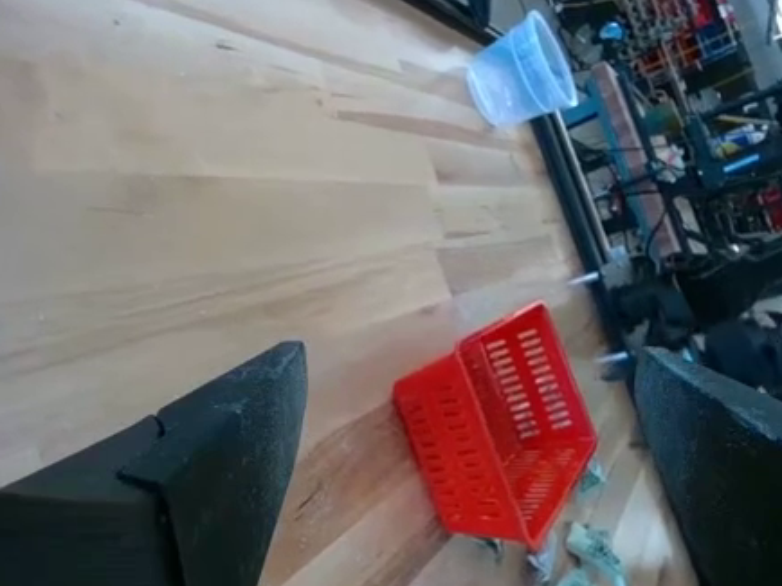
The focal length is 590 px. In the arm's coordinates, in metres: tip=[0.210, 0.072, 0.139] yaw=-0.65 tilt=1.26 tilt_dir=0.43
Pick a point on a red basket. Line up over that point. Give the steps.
Red basket: at (505, 487)
Where the gripper would land: (58, 507)
Error right in the picture ≈ 0.187 m
Error up in the picture ≈ 0.044 m
Picture right, in the arm's axes = (cos(yaw), sin(yaw)) = (cos(-0.65), sin(-0.65)) = (0.796, -0.605)
Picture up, in the arm's axes = (-sin(yaw), cos(yaw)) = (0.605, 0.796)
Move = error right × picture right + error up × picture up = 0.187 × (0.796, -0.605) + 0.044 × (0.605, 0.796) = (0.175, -0.078) m
Target = tip + move = (0.210, 0.072) + (0.175, -0.078) = (0.385, -0.006) m
Distance to move = √(0.175² + (-0.078)²) = 0.192 m
Lined up before the move (within 0.02 m)? 0.192 ≥ 0.02, so no
